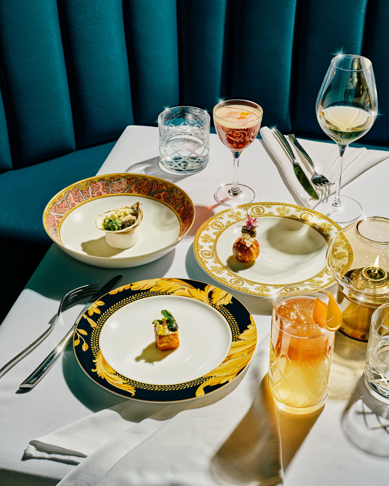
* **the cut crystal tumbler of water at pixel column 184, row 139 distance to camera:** 1168 millimeters
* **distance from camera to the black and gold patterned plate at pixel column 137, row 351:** 779 millimeters
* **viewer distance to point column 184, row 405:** 731 millimeters
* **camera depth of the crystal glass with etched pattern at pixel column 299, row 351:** 702 millimeters
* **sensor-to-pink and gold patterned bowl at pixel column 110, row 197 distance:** 1051 millimeters
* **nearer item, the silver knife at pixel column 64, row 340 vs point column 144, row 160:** the silver knife at pixel column 64, row 340
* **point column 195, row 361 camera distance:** 768 millimeters
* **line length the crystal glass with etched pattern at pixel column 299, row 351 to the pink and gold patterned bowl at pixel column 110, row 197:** 461 millimeters
